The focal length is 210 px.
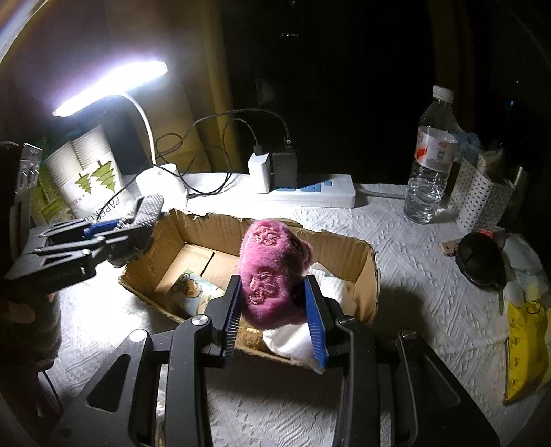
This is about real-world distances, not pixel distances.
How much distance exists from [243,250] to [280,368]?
140 millimetres

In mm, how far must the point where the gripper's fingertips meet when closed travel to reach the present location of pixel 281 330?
53

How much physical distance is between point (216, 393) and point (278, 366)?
7.2 cm

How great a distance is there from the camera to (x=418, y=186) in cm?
27.1

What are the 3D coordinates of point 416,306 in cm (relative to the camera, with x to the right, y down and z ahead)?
(17.5, 10.1, 20.1)

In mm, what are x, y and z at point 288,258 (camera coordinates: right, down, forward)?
(9, 20, 121)

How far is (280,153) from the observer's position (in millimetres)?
320

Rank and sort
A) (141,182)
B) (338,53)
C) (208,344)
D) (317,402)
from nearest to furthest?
1. (208,344)
2. (317,402)
3. (141,182)
4. (338,53)

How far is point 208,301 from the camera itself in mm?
212

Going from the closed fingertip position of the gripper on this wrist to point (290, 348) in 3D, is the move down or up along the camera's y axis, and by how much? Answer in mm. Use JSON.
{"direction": "down", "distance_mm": 55}

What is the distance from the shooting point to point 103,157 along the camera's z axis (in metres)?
0.29

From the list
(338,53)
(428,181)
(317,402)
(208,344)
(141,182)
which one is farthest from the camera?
(338,53)

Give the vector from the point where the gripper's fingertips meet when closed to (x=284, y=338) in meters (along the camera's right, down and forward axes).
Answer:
(0.008, 0.052, 0.016)

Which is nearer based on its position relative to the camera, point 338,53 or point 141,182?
point 141,182

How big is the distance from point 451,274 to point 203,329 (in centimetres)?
32.1

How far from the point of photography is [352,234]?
303 millimetres

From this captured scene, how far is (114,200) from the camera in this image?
34.1 cm

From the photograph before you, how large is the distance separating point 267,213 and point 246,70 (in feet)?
1.27

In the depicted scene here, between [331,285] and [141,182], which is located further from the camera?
[141,182]

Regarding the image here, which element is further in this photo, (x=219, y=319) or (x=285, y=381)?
(x=285, y=381)

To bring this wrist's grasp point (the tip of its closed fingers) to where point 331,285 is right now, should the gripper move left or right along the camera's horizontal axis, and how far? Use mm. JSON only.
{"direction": "right", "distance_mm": 54}

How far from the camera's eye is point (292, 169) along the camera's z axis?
33.1 cm

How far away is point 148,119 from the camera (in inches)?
16.25

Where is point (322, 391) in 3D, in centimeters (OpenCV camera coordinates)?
(4.8, 16.2, 15.4)

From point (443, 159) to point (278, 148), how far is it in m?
0.26

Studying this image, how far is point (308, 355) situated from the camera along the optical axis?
0.13 m

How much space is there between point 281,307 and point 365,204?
30.6 cm
